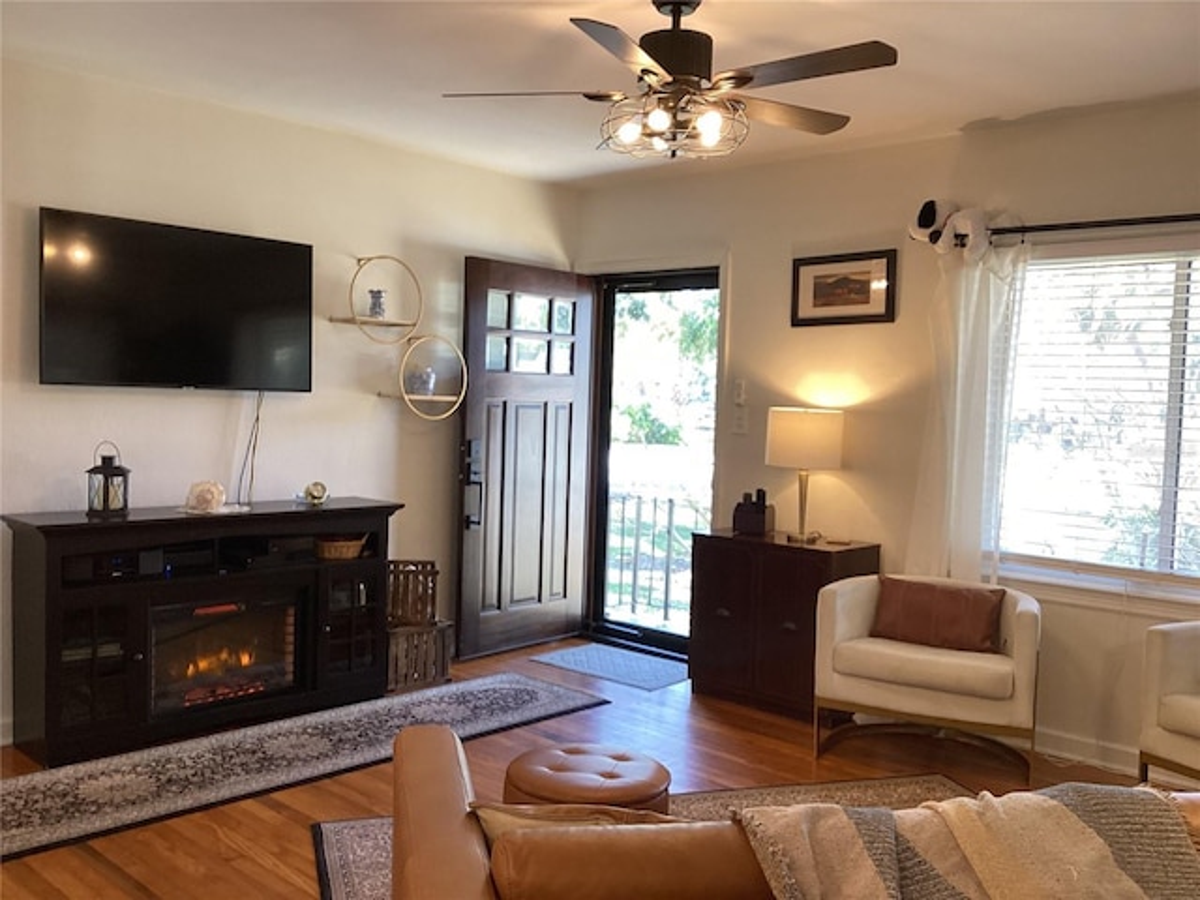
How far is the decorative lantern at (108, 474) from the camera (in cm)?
388.9
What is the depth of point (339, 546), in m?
4.453
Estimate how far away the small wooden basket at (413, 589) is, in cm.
489.8
